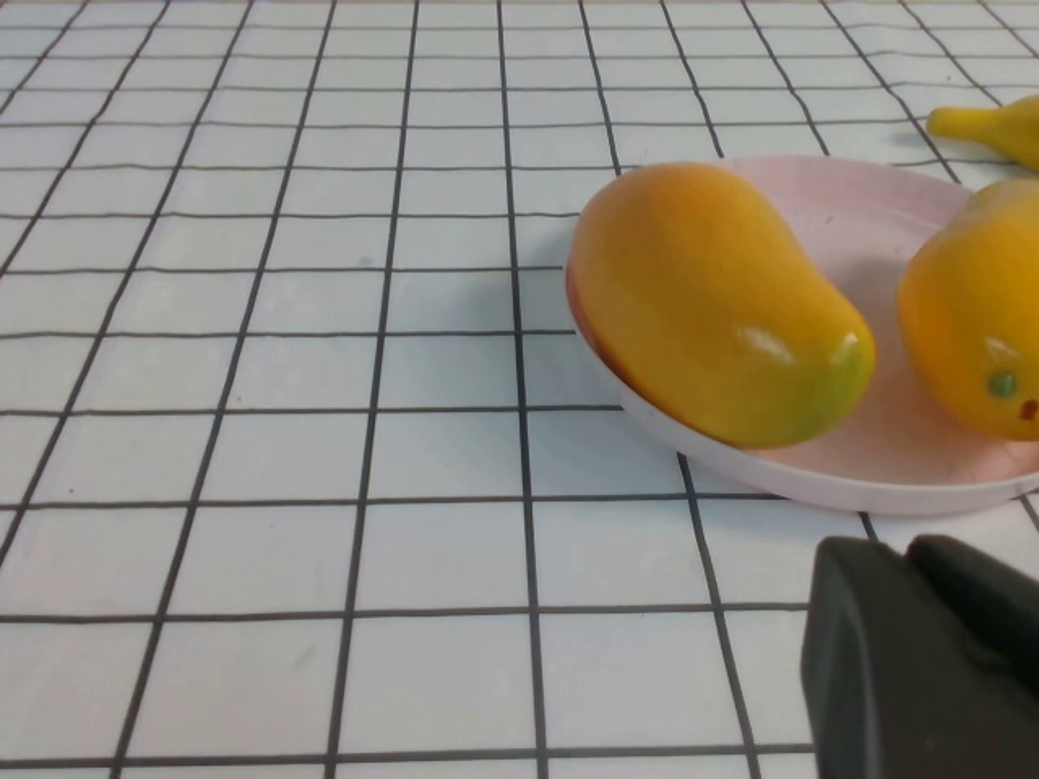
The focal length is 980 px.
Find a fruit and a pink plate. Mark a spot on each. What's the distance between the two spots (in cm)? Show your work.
Fruit: pixel (698, 292), depth ≈ 26.8 cm
Pink plate: pixel (900, 455), depth ≈ 29.8 cm
Gap across the image ≈ 8.0 cm
Depth gap = 29.8 - 26.8 = 3.0 cm
Distance = sqrt(gap across the image^2 + depth gap^2) = sqrt(8.0^2 + 3.0^2) = 8.5 cm
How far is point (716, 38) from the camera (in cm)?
54.7
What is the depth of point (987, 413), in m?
0.27
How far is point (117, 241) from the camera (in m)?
0.39
